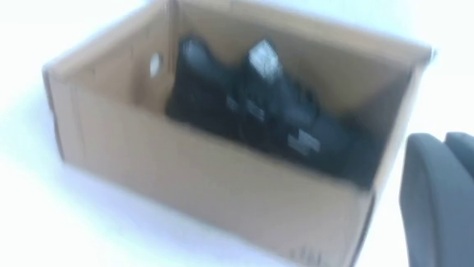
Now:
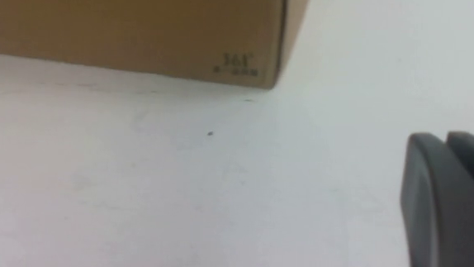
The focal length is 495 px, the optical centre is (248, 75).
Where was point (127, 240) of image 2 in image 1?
out of view
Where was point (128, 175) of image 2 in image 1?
out of view
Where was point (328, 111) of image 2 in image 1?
out of view
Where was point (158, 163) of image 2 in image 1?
out of view
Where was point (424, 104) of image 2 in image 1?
out of view
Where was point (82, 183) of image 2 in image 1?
out of view
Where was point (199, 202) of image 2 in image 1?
out of view
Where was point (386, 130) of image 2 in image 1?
out of view
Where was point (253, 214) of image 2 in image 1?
out of view
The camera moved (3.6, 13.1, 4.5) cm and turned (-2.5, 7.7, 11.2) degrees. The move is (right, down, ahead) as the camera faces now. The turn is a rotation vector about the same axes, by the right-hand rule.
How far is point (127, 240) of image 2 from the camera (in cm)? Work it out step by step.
Match in image 1: out of view, so can't triangulate
Depth ≈ 30.2 cm
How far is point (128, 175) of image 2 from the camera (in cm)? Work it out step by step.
Match in image 1: out of view, so can't triangulate
Depth ≈ 34.4 cm
